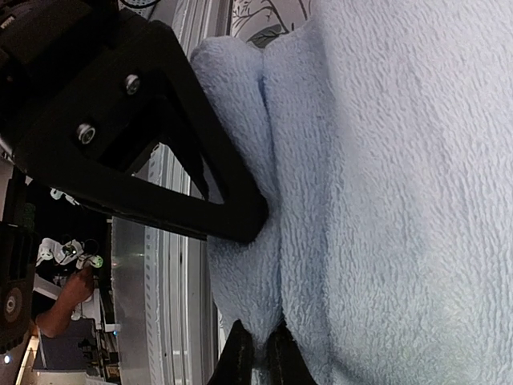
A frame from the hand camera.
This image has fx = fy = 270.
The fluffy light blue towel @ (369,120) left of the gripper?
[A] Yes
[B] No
B
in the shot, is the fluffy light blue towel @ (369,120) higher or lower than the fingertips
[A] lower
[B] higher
B
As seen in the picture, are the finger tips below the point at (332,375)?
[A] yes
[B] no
B
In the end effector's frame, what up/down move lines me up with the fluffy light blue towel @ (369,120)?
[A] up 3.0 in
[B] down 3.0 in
A
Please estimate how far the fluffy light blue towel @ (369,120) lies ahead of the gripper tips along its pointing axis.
0.3 in
